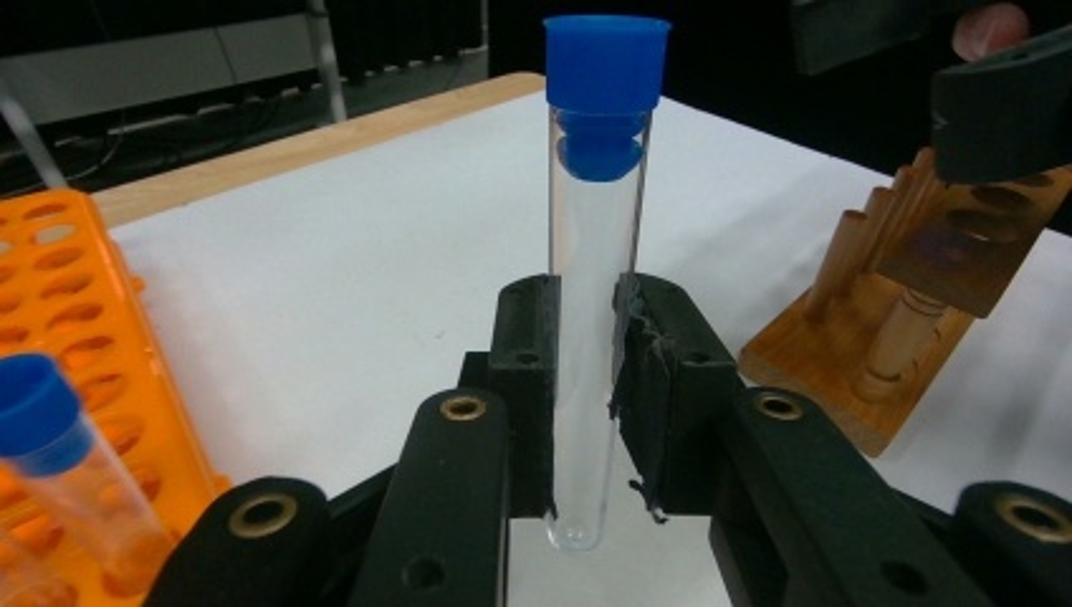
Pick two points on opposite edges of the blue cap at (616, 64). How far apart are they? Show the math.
True size ~ 1.3 cm
Endpoints: (547, 64), (663, 64)
Apparent size = 663 - 547 = 116 px
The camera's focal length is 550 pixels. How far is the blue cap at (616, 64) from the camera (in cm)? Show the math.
Depth = focal length * true size / apparent size = 550 * 1.3 / 116 = 6.2 cm
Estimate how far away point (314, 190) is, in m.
0.367
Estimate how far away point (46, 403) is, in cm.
9.5
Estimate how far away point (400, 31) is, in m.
2.204
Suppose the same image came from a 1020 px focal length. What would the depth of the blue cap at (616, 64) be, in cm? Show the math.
Depth = focal length * true size / apparent size = 1020 * 1.3 / 116 = 11.4 cm
